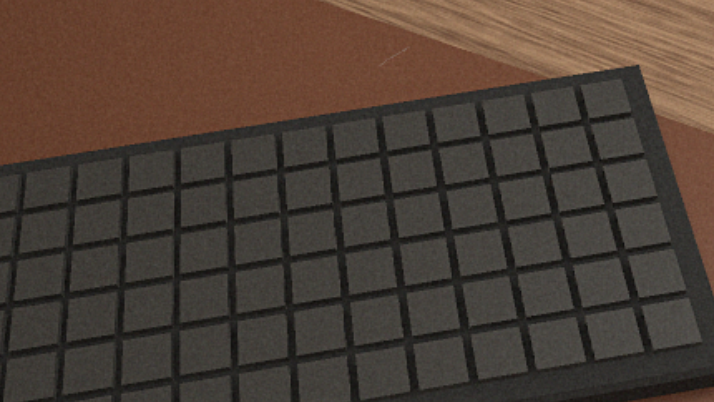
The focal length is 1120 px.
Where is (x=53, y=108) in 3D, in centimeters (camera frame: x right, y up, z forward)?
(-12.2, 3.8, 47.1)

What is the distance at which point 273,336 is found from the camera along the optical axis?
1.246 feet

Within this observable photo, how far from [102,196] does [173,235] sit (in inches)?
1.27

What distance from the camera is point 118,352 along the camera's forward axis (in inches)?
15.29

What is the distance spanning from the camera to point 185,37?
0.483m

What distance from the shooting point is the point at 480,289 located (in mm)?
378

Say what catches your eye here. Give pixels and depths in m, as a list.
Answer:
- keyboard (251, 301): 0.388 m

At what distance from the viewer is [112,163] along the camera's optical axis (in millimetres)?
429

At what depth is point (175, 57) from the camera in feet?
1.566

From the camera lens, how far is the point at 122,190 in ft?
1.391

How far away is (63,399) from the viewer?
38.2 centimetres

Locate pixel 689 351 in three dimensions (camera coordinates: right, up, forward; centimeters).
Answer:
(10.7, -4.9, 35.8)
